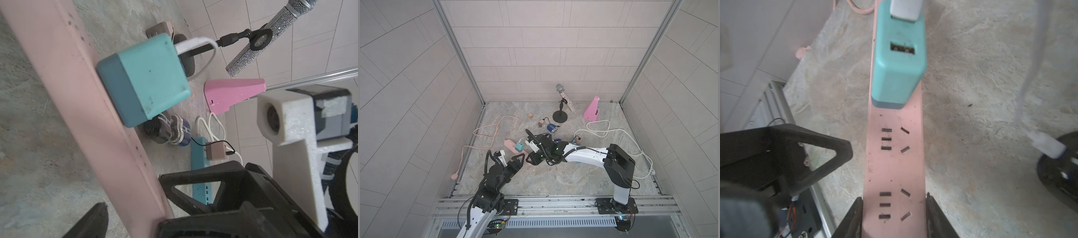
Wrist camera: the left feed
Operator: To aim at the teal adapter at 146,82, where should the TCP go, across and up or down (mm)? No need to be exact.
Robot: left by 15, up by 55
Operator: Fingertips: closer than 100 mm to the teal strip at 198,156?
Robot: No.
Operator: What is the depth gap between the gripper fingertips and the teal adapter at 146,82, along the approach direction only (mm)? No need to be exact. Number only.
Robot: 29
